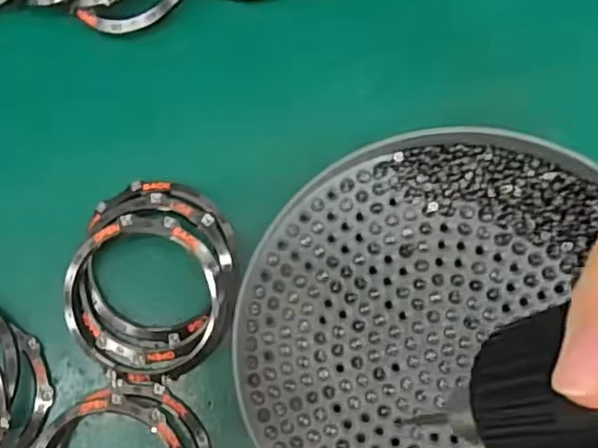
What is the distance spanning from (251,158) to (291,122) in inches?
0.64

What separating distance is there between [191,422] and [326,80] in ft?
0.362

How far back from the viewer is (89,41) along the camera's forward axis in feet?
0.667

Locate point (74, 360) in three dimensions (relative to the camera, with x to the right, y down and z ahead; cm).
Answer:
(-6.6, 4.0, 18.4)

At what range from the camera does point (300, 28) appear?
21.3cm

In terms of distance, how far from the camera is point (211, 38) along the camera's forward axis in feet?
0.692

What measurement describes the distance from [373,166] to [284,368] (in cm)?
6.3

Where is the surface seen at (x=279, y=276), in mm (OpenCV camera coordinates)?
(-6, 15, 188)

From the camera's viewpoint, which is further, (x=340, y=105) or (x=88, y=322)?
(x=340, y=105)

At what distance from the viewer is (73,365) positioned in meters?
0.184

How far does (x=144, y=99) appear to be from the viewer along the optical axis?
0.207 meters

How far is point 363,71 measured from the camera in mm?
213

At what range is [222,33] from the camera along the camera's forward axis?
8.32 inches

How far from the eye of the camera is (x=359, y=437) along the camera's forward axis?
0.182 meters

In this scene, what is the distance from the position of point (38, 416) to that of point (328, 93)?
13.1cm

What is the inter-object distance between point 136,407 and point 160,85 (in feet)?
0.330

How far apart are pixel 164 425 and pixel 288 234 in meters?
0.064

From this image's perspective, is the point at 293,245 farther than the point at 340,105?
No

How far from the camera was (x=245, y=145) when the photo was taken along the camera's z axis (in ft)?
0.687

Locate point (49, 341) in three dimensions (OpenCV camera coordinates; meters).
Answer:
(-0.074, 0.035, 0.183)
